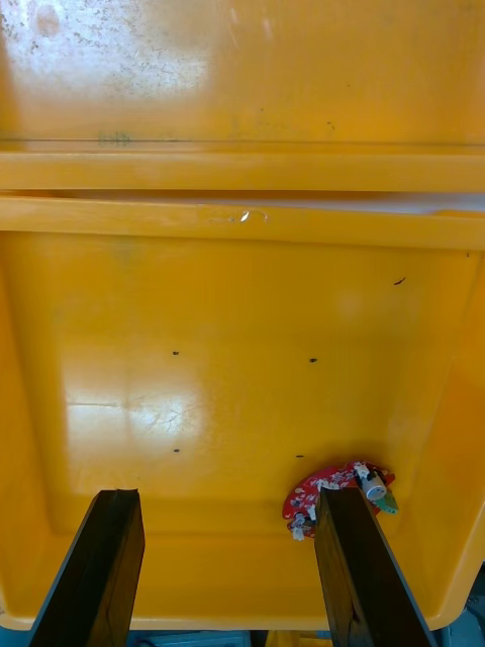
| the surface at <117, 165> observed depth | 16 cm. |
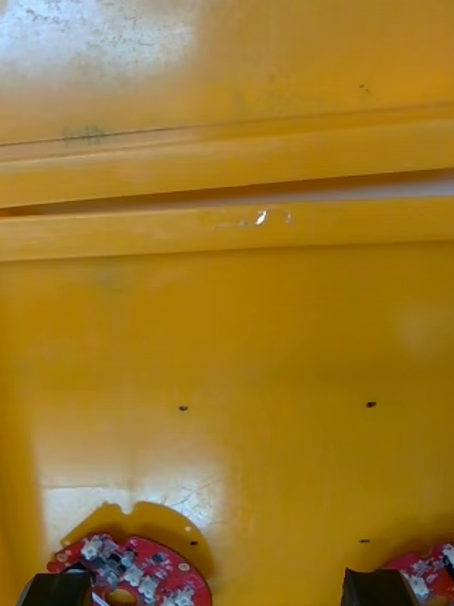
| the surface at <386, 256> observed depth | 26 cm. |
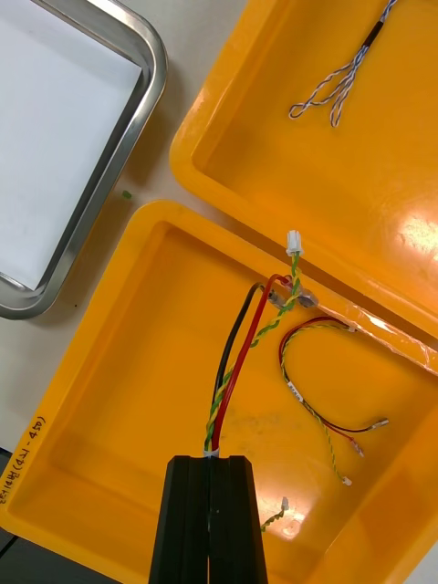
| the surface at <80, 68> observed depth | 29 cm. |
